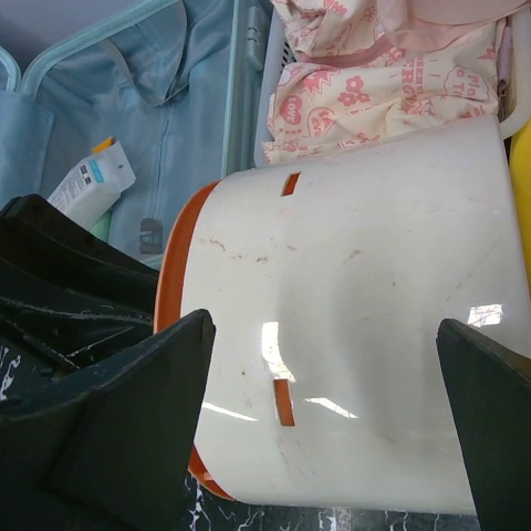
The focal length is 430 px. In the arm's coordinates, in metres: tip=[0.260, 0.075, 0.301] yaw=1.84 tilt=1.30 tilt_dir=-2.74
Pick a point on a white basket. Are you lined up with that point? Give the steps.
White basket: at (523, 83)
Spot straight below the gripper: (360, 348)
Error right in the picture ~ 0.097 m
Error up in the picture ~ 0.231 m
Picture right, in the arm's axes = (cos(yaw), sin(yaw)) = (cos(1.84), sin(1.84)) = (-0.266, 0.964)
Picture up, in the arm's axes = (-sin(yaw), cos(yaw)) = (-0.964, -0.266)
Move = error right * picture right + error up * picture up = 0.097 * (-0.266, 0.964) + 0.231 * (-0.964, -0.266) = (-0.248, 0.032) m
Target = tip + move = (0.260, 0.075) + (-0.248, 0.032) = (0.012, 0.107) m
Distance to move = sqrt((-0.248)**2 + 0.032**2) = 0.250 m
Lined up (within 0.02 m)? 0.250 >= 0.02, so no
